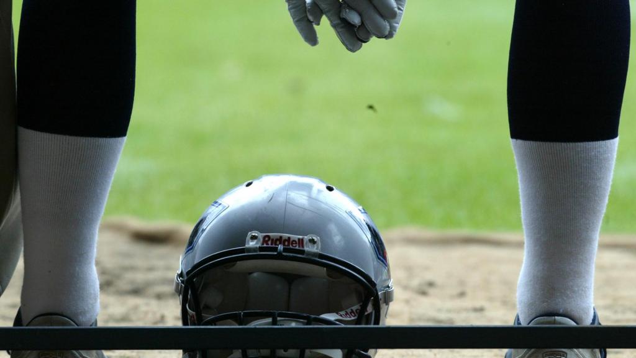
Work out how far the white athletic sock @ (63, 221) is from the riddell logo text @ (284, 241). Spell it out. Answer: twenty-six centimetres
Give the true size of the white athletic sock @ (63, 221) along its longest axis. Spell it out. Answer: twenty-one centimetres
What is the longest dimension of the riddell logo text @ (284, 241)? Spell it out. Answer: five centimetres
